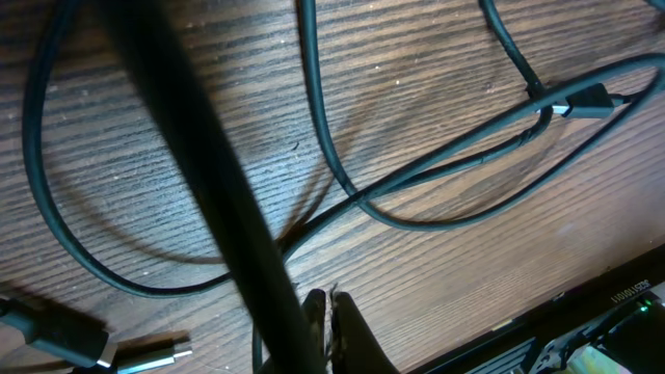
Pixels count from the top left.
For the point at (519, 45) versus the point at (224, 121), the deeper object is the point at (519, 45).
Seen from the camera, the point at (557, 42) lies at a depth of 13 centimetres.
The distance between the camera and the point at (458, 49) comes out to 12 centimetres.
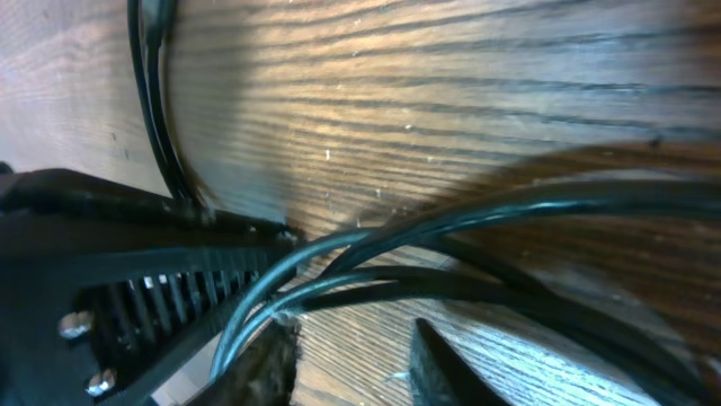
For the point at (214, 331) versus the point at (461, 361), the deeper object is the point at (214, 331).
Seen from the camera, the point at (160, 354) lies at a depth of 11 centimetres.
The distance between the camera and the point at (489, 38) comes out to 7 centimetres.
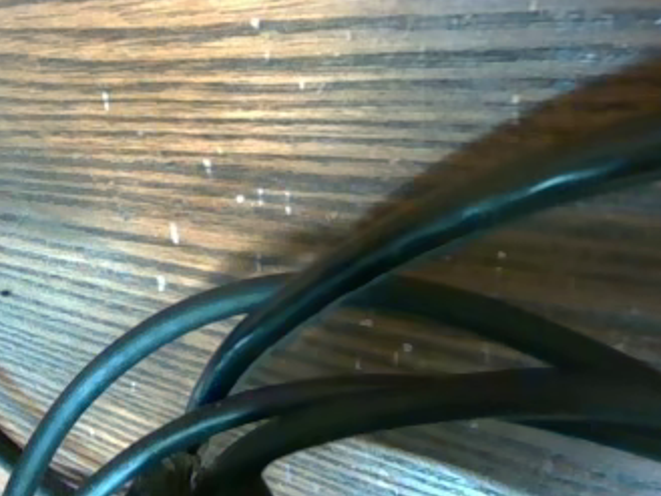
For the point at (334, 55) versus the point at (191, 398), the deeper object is the point at (191, 398).
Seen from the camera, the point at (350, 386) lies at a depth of 9 centimetres.
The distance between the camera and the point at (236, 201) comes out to 9 centimetres.
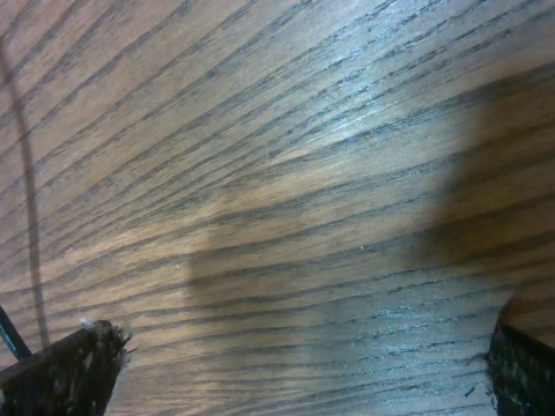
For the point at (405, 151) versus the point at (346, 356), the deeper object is the point at (346, 356).
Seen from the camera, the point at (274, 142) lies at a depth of 10 centimetres.
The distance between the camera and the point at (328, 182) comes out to 10 centimetres.
